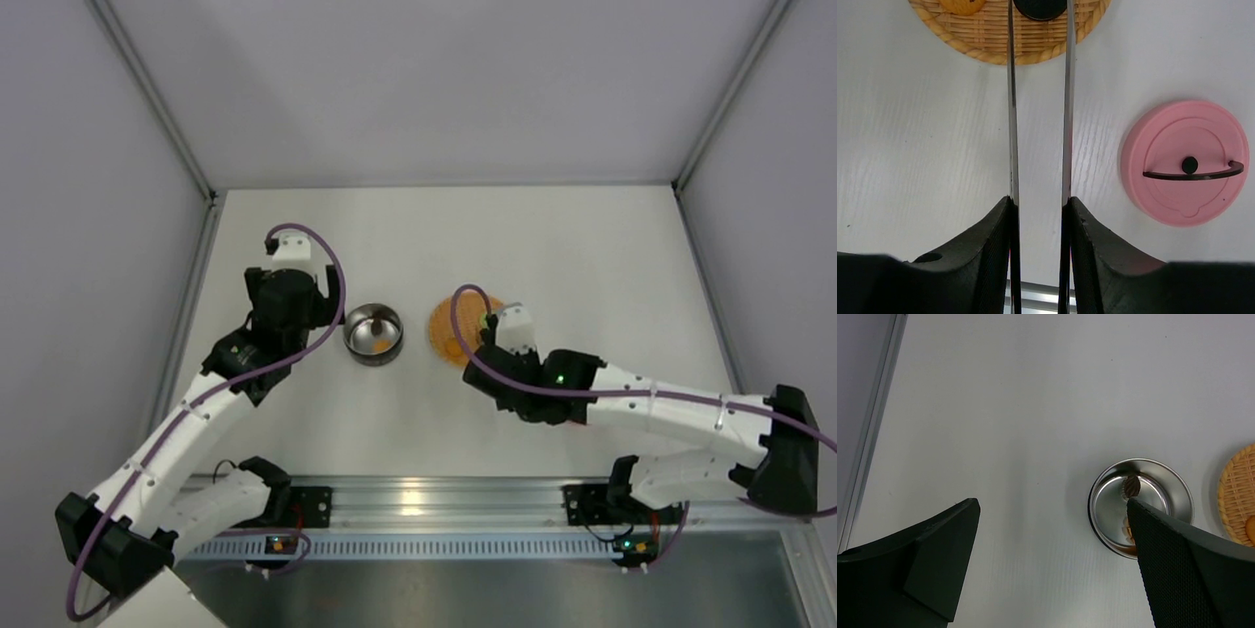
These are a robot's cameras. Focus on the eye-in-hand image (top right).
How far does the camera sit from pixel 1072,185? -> 275 mm
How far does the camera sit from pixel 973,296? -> 52 mm
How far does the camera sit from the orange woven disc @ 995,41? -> 235 mm
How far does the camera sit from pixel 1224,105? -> 278 mm
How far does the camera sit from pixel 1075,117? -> 266 mm
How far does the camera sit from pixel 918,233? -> 269 mm
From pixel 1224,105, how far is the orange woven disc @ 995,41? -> 226 mm
